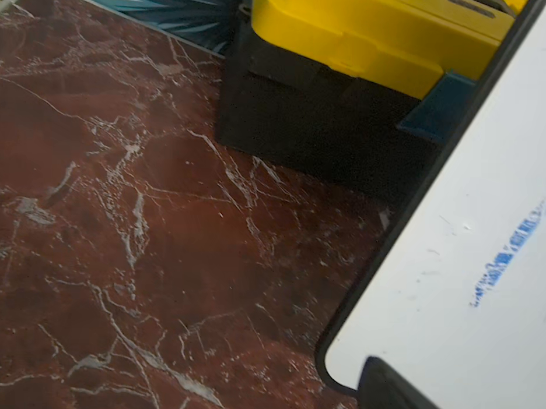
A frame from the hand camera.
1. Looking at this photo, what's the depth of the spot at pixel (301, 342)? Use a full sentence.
The spot at pixel (301, 342) lies at roughly 0.336 m from the camera.
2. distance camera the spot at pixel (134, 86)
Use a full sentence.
The depth of the spot at pixel (134, 86) is 0.397 m.
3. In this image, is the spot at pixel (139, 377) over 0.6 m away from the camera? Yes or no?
No.
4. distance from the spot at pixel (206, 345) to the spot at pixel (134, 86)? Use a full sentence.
Going straight from the spot at pixel (206, 345) to the spot at pixel (134, 86) covers 0.258 m.
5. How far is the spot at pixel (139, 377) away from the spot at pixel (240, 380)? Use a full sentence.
A string stretched from the spot at pixel (139, 377) to the spot at pixel (240, 380) would measure 0.072 m.
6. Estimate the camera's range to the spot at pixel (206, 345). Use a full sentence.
The distance between the lens and the spot at pixel (206, 345) is 0.295 m.
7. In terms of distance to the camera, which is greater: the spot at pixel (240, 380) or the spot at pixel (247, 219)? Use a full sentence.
Ranking the spot at pixel (240, 380) and the spot at pixel (247, 219) by depth, the farther comes out as the spot at pixel (247, 219).
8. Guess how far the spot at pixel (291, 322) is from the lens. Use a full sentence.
From where the picture was taken, the spot at pixel (291, 322) is about 0.342 m away.
